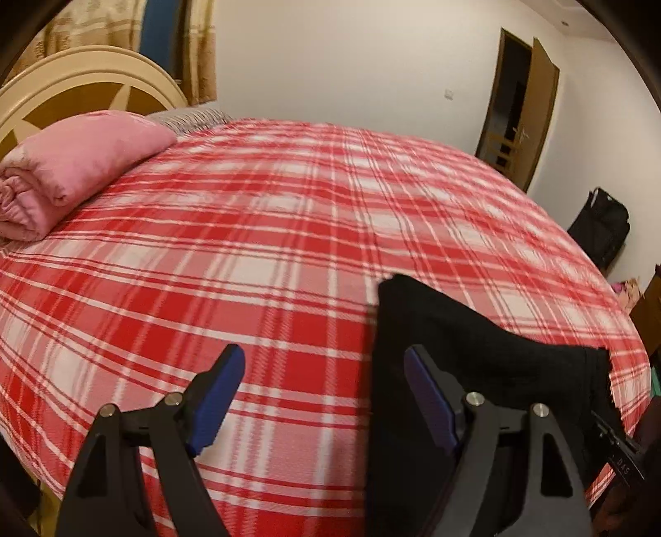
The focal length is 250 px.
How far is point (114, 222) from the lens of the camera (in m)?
0.31

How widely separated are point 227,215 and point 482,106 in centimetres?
270.2

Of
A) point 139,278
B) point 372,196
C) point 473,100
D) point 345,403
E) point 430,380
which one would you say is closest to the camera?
point 430,380

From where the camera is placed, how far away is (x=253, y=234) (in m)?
0.32

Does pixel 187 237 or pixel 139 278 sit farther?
pixel 187 237

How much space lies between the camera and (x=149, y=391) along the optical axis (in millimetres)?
150

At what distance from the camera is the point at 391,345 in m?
0.18

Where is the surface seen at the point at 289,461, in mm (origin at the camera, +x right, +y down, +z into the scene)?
(-23, 121, 139)

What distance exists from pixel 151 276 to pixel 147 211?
0.18 meters

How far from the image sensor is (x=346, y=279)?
278mm

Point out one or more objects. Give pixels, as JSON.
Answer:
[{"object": "cream wooden headboard", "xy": [87, 79]}, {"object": "folded pink blanket", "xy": [79, 165]}]

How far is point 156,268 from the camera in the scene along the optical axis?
248 millimetres

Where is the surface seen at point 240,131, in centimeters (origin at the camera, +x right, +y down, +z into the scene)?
(-33.7, -61.2, 86.1)

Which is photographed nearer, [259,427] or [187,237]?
[259,427]

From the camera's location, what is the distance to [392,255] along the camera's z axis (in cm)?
32.8

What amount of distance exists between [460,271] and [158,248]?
0.41 meters

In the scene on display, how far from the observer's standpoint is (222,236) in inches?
12.06

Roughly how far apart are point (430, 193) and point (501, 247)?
211 mm
